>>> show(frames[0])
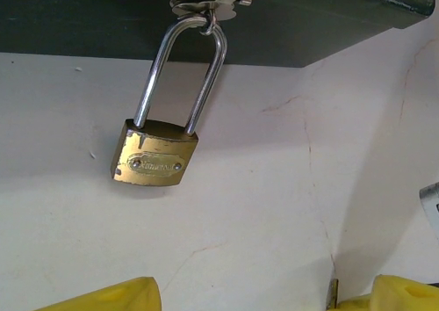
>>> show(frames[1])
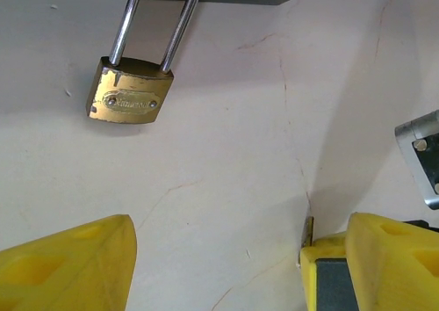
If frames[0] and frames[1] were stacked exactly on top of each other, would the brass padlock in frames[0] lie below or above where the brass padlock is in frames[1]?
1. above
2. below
2
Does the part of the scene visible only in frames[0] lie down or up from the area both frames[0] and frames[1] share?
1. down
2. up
2
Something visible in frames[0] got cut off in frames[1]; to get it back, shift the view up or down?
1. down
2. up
2
